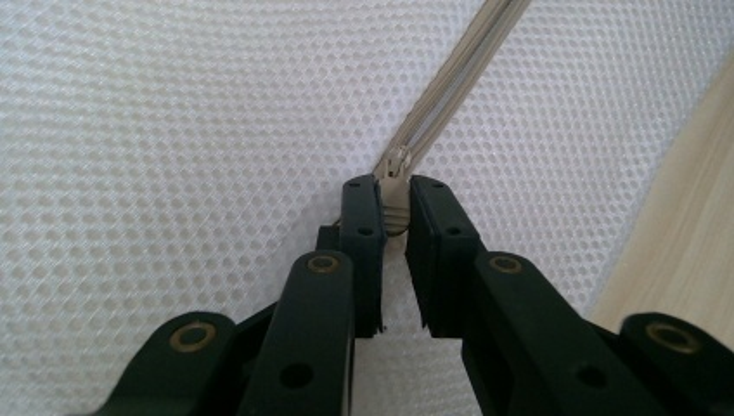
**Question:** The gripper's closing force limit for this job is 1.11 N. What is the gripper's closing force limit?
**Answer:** 1.11 N.

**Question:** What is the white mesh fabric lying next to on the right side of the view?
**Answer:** It is next to a pale wood-grain surface.

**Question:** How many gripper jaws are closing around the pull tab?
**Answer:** Two.

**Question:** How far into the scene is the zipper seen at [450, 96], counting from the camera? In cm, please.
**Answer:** 13.0 centimetres

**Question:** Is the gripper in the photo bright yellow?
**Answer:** No, it is black.

